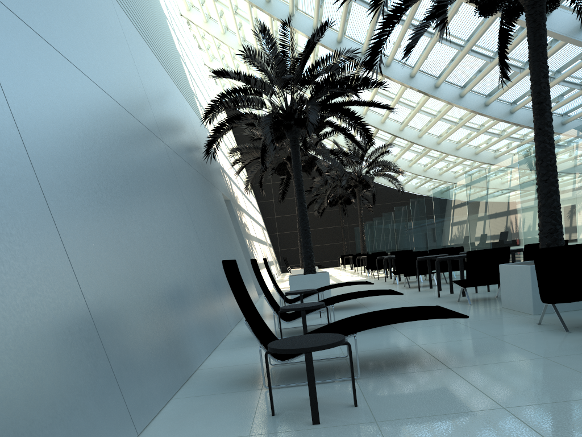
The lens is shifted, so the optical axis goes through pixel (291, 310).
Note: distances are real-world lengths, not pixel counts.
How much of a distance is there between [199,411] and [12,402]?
68.7 inches

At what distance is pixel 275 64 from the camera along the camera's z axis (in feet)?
37.3

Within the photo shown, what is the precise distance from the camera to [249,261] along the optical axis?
16.5 metres

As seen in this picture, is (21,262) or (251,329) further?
(251,329)

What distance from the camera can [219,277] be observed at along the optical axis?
903cm

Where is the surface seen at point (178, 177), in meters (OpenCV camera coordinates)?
(-1.90, -2.26, 8.39)

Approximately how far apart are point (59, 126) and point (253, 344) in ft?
11.9

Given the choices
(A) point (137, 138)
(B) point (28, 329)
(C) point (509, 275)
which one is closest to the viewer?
(B) point (28, 329)

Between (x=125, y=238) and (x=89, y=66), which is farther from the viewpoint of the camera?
(x=89, y=66)

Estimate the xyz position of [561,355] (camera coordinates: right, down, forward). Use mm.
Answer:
(2338, 389, 4278)

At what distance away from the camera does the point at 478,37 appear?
13.7 metres

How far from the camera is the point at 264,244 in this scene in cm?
2665

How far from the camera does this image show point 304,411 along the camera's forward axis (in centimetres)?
358

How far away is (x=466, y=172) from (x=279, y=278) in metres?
17.0

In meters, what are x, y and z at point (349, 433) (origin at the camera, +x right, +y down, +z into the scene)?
(0.36, 0.75, 3.04)

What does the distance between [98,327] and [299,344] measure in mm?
1390

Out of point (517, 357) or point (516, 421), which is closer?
point (516, 421)

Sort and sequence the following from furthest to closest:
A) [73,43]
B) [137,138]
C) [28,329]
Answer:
[137,138]
[73,43]
[28,329]

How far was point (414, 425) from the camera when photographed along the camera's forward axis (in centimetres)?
305

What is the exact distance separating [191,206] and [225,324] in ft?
7.25

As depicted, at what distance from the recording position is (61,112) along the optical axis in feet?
13.4

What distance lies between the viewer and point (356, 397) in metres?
3.54

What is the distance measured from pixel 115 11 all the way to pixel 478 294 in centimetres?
789
